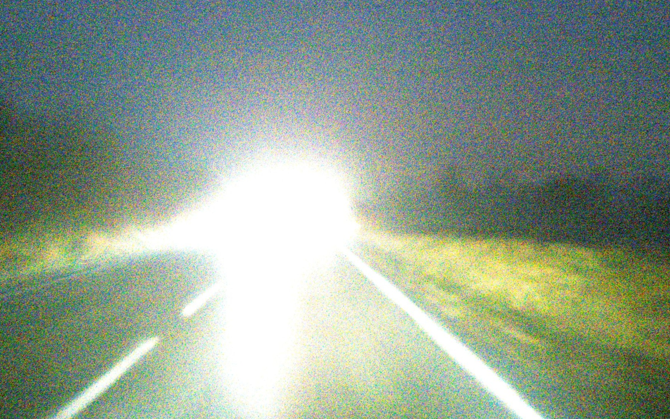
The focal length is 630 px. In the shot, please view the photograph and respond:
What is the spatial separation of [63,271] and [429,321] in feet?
34.0

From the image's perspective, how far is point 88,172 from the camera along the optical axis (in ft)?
97.9

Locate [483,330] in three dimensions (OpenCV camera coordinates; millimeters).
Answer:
(2028, 1570, 8673)

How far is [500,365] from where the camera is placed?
665 cm

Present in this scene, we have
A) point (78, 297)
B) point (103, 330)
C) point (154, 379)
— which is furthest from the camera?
point (78, 297)

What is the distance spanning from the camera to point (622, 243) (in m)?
13.6

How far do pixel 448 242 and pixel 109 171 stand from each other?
1820 cm

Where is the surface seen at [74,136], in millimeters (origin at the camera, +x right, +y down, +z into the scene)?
(-11738, -3127, 28344)

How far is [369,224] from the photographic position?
59.1 m

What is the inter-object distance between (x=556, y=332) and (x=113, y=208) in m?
26.9

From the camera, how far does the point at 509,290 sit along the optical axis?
14176 mm

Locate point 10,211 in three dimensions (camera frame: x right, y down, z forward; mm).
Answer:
(-11312, 66, 21938)

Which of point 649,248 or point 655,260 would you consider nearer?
point 655,260

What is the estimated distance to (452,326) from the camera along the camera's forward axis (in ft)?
28.9

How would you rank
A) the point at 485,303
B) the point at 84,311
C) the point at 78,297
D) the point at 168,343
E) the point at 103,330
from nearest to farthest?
the point at 168,343
the point at 103,330
the point at 84,311
the point at 78,297
the point at 485,303

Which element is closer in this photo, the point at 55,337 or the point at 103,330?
the point at 55,337

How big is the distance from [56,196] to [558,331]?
21612 millimetres

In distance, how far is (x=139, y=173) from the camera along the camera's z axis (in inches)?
1525

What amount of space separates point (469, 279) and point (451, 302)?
5518 mm

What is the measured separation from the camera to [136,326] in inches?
327

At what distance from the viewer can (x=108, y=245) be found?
2711 cm

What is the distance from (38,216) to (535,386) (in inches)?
860

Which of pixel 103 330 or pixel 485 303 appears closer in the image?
pixel 103 330
